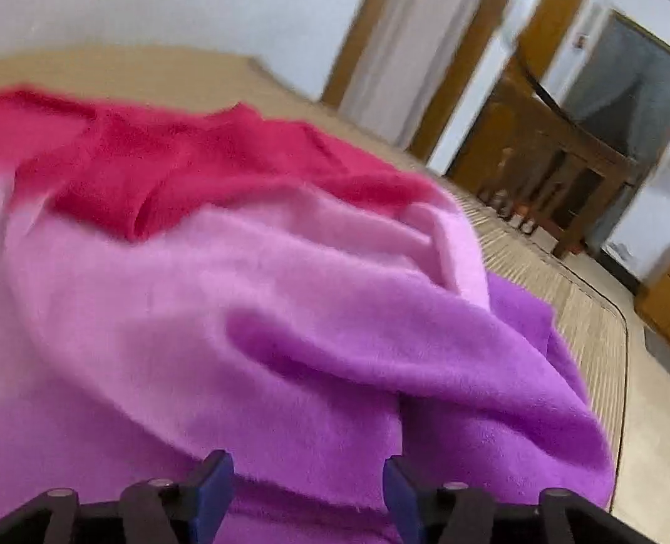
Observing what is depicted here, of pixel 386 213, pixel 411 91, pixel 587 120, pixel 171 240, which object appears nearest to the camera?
pixel 171 240

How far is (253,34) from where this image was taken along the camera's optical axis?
31.66 inches

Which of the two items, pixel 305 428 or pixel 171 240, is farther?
pixel 171 240

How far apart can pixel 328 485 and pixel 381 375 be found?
5.5 cm

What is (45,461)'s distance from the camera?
0.482 ft

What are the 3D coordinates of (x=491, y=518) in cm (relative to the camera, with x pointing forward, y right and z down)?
(7.9, 3.2, 4.8)

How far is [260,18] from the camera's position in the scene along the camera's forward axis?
79.4 centimetres

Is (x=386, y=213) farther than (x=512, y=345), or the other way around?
(x=386, y=213)

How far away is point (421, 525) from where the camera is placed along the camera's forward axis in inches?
3.46

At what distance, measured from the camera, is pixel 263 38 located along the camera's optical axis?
2.723ft

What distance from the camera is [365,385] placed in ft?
0.673

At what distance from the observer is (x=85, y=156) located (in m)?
0.316

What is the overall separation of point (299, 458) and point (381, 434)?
0.127 feet

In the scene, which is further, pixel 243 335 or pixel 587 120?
pixel 587 120

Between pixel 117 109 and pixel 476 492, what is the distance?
0.455m

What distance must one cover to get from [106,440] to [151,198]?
0.178m

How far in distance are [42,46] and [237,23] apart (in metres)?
0.368

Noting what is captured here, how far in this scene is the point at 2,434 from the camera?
0.145m

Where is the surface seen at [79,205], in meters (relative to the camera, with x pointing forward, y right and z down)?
(0.270, -0.165, -0.049)

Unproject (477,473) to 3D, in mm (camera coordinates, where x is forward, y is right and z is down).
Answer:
(185, 64, 87)

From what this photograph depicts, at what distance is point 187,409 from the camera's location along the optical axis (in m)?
0.180

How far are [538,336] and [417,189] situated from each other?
16.5 cm

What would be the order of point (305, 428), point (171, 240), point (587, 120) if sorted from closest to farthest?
1. point (305, 428)
2. point (171, 240)
3. point (587, 120)
